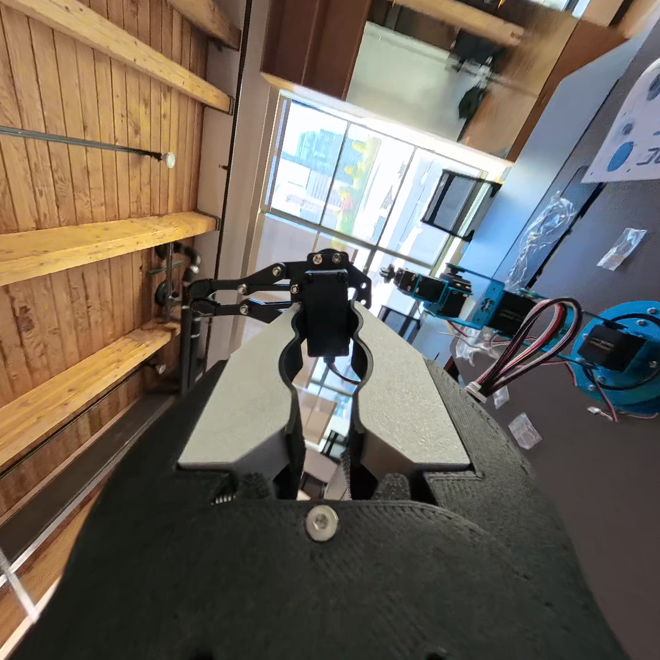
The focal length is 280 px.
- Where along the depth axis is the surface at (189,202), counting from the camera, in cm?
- Roughly 325.9 centimeters.
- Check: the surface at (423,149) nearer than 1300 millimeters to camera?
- nope
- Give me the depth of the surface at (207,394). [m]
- Its depth is about 0.082 meters.
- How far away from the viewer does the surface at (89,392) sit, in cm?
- Looks like 232.6 centimeters.
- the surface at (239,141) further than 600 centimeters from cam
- nope
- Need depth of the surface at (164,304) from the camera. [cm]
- It's 336.8 centimeters away.
